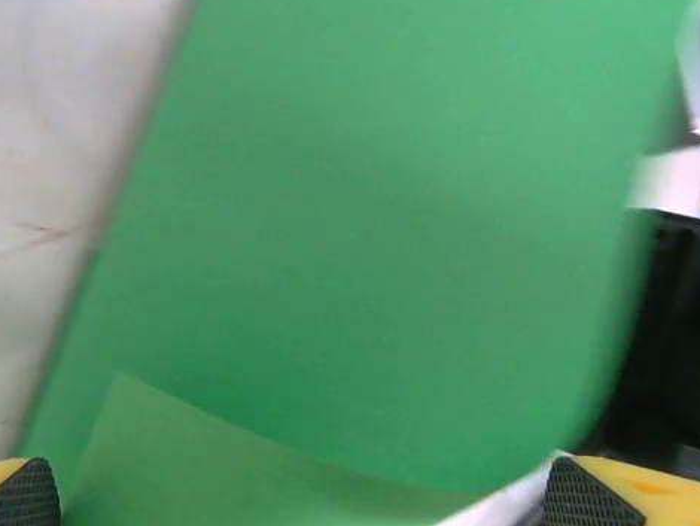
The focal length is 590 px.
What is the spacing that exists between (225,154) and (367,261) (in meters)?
0.034

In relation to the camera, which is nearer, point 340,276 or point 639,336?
point 340,276

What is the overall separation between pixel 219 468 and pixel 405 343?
0.122ft

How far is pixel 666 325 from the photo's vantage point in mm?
151

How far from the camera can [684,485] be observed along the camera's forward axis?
82 mm

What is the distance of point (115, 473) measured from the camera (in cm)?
9.0

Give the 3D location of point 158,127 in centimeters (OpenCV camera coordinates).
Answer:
(-3.8, -2.7, 11.4)

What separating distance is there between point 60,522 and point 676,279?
145mm

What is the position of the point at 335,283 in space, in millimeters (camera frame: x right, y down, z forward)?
(-3, 4, 104)

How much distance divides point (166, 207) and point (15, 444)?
0.059m

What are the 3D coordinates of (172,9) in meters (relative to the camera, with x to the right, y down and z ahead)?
(-0.035, -0.050, 0.113)

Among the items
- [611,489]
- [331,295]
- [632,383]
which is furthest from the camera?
[632,383]

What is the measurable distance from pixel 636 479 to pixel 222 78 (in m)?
0.097

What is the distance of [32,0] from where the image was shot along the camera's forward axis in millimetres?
93

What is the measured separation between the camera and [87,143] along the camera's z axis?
0.353 ft

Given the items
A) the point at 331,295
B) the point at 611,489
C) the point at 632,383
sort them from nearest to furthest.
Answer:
1. the point at 611,489
2. the point at 331,295
3. the point at 632,383

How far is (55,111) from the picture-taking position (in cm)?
10.1

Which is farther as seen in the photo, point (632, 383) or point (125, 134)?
point (632, 383)

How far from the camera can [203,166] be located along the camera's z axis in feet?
0.365

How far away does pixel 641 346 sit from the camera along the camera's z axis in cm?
15.4

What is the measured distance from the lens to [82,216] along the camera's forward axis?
0.111m

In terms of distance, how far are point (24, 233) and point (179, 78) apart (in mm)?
43
